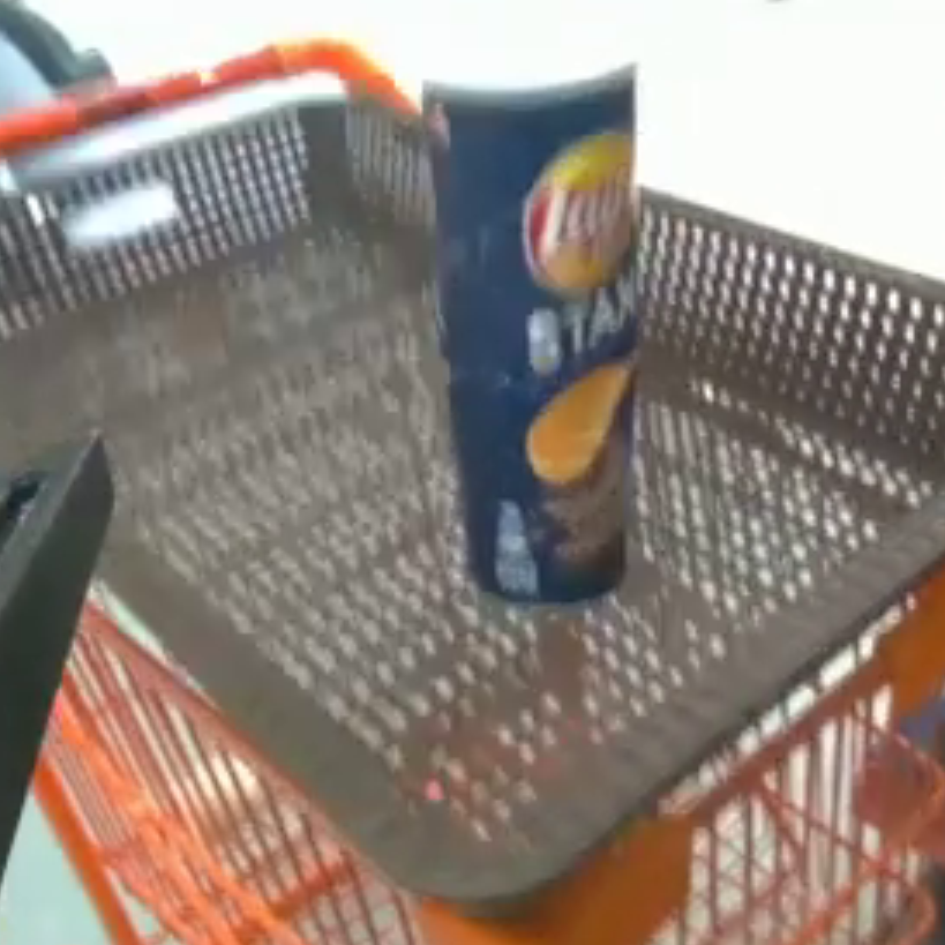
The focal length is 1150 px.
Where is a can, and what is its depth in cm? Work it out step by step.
Location: (538, 316)
Edges: (441, 340), (638, 334)
Apparent size = √((638 − 441)² + (340 − 334)²) = 197 px
True size ≈ 6.6 cm
Distance from the camera = focal length × true size / apparent size = 1150 × 6.6 / 197 = 38.5 cm
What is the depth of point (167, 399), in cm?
59.7
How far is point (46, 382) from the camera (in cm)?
61.7
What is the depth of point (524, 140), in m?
0.325
